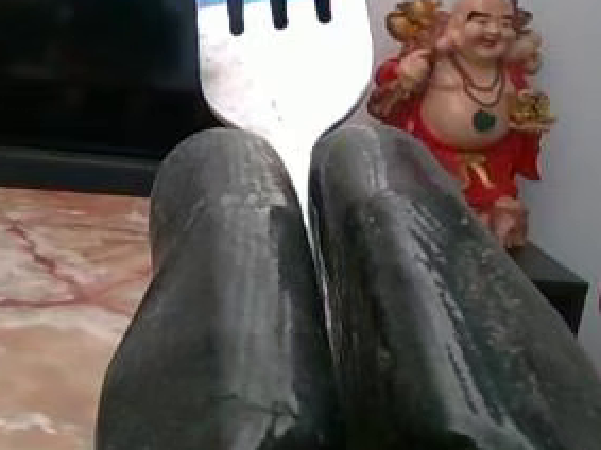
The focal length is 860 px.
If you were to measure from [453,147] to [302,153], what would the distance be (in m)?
1.461

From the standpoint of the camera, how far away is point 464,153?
5.061ft

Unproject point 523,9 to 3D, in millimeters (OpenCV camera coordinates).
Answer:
(428, -423, 1699)

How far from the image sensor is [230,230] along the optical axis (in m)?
0.073

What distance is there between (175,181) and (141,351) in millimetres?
26

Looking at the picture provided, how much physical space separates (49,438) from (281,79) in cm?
40.2

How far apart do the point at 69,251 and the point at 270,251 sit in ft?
2.364

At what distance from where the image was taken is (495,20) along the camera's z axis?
4.863ft

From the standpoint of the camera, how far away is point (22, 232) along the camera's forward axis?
0.795 metres

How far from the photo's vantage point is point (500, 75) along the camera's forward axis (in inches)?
60.30

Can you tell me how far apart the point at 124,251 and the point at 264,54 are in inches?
27.22

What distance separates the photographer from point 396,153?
8.5 centimetres

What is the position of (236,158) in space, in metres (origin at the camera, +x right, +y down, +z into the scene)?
(-0.007, -0.007, 0.086)

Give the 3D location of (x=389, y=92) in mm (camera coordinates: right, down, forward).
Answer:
(146, -227, 1460)

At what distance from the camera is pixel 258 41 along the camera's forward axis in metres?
0.111

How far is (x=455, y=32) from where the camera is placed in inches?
58.82

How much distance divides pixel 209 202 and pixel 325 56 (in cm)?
4.0

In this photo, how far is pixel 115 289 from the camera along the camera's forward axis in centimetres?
68.4
